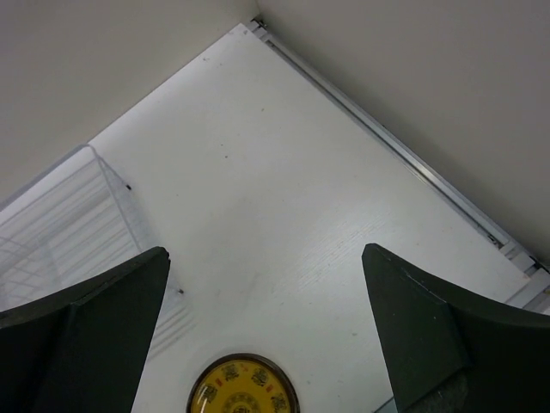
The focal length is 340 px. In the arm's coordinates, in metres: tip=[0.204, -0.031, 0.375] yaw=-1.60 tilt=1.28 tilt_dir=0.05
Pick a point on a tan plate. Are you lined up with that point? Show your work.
Tan plate: pixel (239, 383)
Where the gripper would land if lowered vertically: (338, 318)
Offset right in the picture ≈ -0.137 m
Offset up in the picture ≈ -0.081 m
Picture right, in the arm's axes = (cos(yaw), sin(yaw)) = (cos(-1.60), sin(-1.60)) = (-0.029, -1.000)
Picture up, in the arm's axes = (-sin(yaw), cos(yaw)) = (1.000, -0.029)
Move = offset right × picture right + offset up × picture up = -0.137 × (-0.029, -1.000) + (-0.081) × (1.000, -0.029) = (-0.077, 0.139) m
Target = tip + move = (0.204, -0.031) + (-0.077, 0.139) = (0.127, 0.108) m
Length of the move = √((-0.077)² + 0.139²) = 0.159 m
Lined up (within 0.02 m)? 0.159 ≥ 0.02, so no
